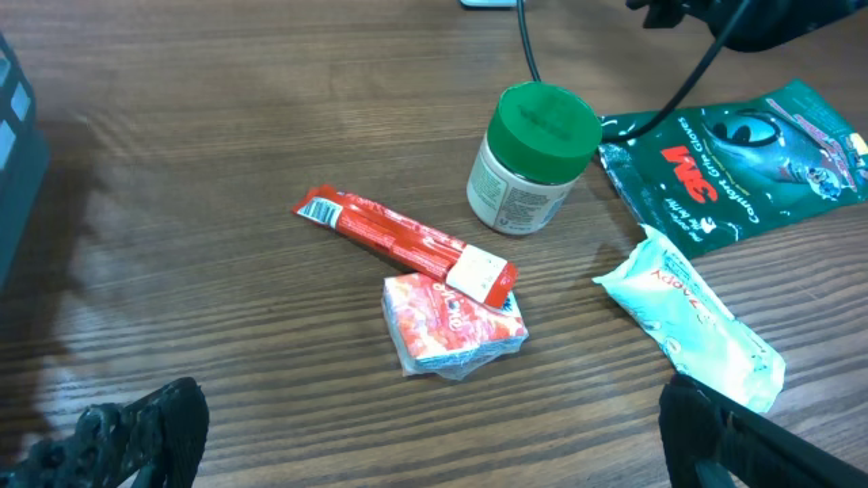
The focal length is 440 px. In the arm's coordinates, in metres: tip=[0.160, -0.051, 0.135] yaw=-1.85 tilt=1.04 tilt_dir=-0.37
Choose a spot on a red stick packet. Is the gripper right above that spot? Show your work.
Red stick packet: at (453, 262)
Where the gripper would land: (383, 474)
Error right in the image ≈ 0.030 m
Error up in the image ≈ 0.106 m
Image right, in the arm's axes = (cos(yaw), sin(yaw)) = (cos(-1.85), sin(-1.85)) = (-0.276, -0.961)
Image up, in the arm's axes = (-sin(yaw), cos(yaw)) = (0.961, -0.276)
Move = error right × image right + error up × image up = 0.030 × (-0.276, -0.961) + 0.106 × (0.961, -0.276) = (0.094, -0.058) m
Target = tip + move = (0.160, -0.051) + (0.094, -0.058) = (0.254, -0.109) m
Distance to move = √(0.094² + (-0.058)²) = 0.110 m
Lined up (within 0.02 m)? 0.110 ≥ 0.02, so no
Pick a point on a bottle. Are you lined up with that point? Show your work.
Bottle: at (544, 134)
Where the gripper would land: (383, 474)
Error right in the image ≈ 0.075 m
Error up in the image ≈ 0.170 m
Image right, in the arm's axes = (cos(yaw), sin(yaw)) = (cos(-1.85), sin(-1.85)) = (-0.276, -0.961)
Image up, in the arm's axes = (-sin(yaw), cos(yaw)) = (0.961, -0.276)
Move = error right × image right + error up × image up = 0.075 × (-0.276, -0.961) + 0.170 × (0.961, -0.276) = (0.143, -0.119) m
Target = tip + move = (0.160, -0.051) + (0.143, -0.119) = (0.303, -0.170) m
Distance to move = √(0.143² + (-0.119)²) = 0.186 m
Lined up (within 0.02 m)? 0.186 ≥ 0.02, so no
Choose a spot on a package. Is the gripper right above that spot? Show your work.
Package: at (752, 164)
Where the gripper would land: (383, 474)
Error right in the image ≈ 0.304 m
Error up in the image ≈ 0.248 m
Image right, in the arm's axes = (cos(yaw), sin(yaw)) = (cos(-1.85), sin(-1.85)) = (-0.276, -0.961)
Image up, in the arm's axes = (-sin(yaw), cos(yaw)) = (0.961, -0.276)
Move = error right × image right + error up × image up = 0.304 × (-0.276, -0.961) + 0.248 × (0.961, -0.276) = (0.154, -0.361) m
Target = tip + move = (0.160, -0.051) + (0.154, -0.361) = (0.314, -0.412) m
Distance to move = √(0.154² + (-0.361)²) = 0.392 m
Lined up (within 0.02 m)? 0.392 ≥ 0.02, so no
